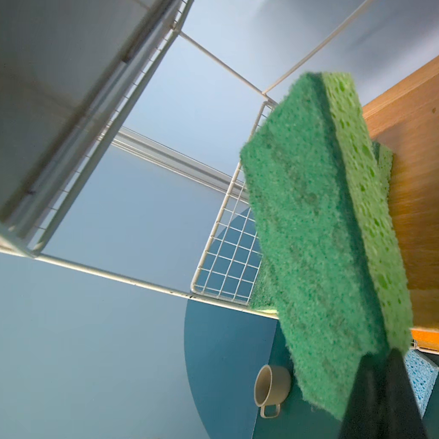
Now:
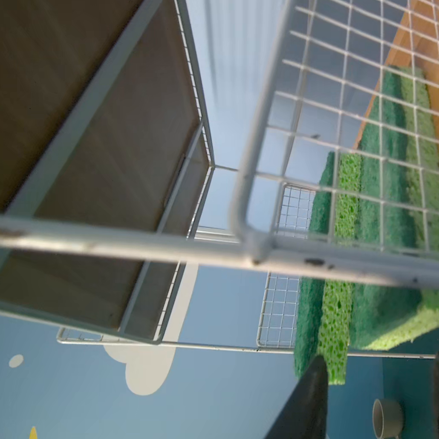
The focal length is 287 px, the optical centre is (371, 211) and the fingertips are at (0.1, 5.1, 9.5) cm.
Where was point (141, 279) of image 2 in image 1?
[59, 155]
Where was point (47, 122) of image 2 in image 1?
out of view
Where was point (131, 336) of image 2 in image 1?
[11, 236]
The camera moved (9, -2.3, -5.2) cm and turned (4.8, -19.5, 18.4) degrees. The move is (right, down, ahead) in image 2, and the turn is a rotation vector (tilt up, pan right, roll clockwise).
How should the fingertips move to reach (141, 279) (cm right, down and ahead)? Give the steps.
In image 1: (59, 155)
Lens distortion: small
Without the rotation = (59, 155) rotated by (-4.8, 19.5, -18.4) degrees = (220, 254)
Parallax in x = 220 - 141 = 79 px
Pixels from centre = 220 - 371 = -151 px
Depth = (focal length × move right - pixels from centre × move ahead) / parallax = (287 × 9 - (-151) × (-5.2)) / 79 = (2583 - 785.2) / 79 = 1797.8 / 79 = 22.8 cm
Right of the camera ≈ -18.3 cm
Down from the camera ≈ 5.0 cm
Offset = (right, down, depth) - fingertips = (-18.3, 5.0, 22.8) - (0.1, 5.1, 9.5) = (-18.4, -0.1, 13.3) cm
Between the fingers? no
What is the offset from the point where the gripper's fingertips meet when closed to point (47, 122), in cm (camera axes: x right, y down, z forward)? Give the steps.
In image 1: out of view, so can't triangulate
Depth by eye ≈ 11.5 cm
Right of the camera ≈ -13.1 cm
Down from the camera ≈ -3.3 cm
Offset = (right, down, depth) - fingertips = (-13.1, -3.3, 11.5) - (0.1, 5.1, 9.5) = (-13.2, -8.4, 2.0) cm
Between the fingers? no
